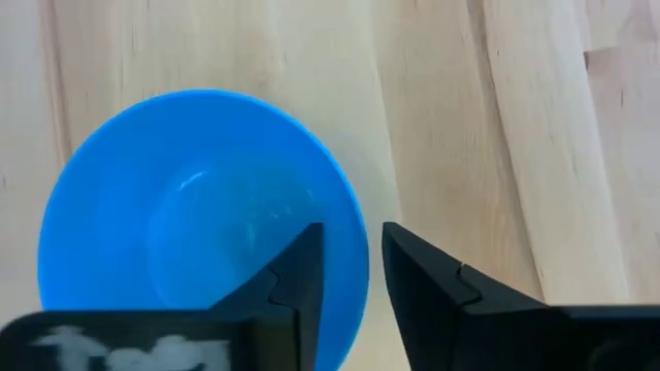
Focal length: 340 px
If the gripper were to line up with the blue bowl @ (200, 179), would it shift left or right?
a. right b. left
b

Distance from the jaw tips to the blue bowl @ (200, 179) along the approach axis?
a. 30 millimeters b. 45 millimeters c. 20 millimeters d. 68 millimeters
b

